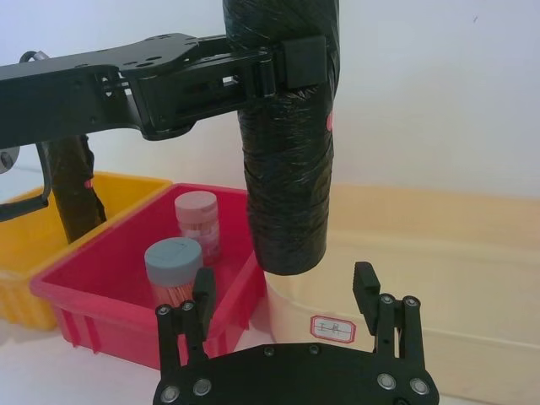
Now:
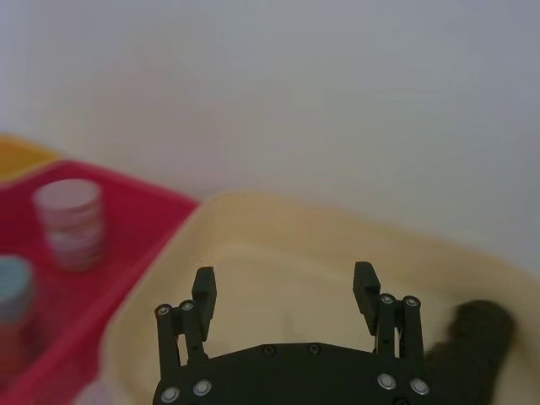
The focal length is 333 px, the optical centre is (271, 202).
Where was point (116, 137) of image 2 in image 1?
[202, 166]
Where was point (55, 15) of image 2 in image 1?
hidden
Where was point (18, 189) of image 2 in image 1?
[154, 205]
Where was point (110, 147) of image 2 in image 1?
[197, 175]
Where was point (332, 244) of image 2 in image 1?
[401, 217]
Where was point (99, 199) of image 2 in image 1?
[216, 203]
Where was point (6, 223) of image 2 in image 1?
[148, 232]
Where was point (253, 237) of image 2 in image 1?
[332, 224]
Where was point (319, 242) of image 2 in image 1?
[390, 217]
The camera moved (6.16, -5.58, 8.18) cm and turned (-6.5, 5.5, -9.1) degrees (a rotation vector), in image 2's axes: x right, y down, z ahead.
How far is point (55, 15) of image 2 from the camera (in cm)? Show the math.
Match in image 1: hidden, so can't triangulate
Estimated depth ≈ 40.2 cm
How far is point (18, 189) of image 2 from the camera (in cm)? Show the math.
Match in image 1: (154, 205)
Lens distortion: small
With the camera's turn undone = (154, 205) rotated by (6.5, -5.5, 9.1) degrees = (120, 144)
Disparity in x = 120 − 18 = 102 px
Pixels from centre = 120 − 271 = -151 px
Depth = (focal length × move right − pixels from centre × move ahead) ÷ disparity = (333 × 6.16 − (-151) × 8.18) ÷ 102 = (2051.28 − (-1235.18)) ÷ 102 = 3286.46 ÷ 102 = 32.2 cm
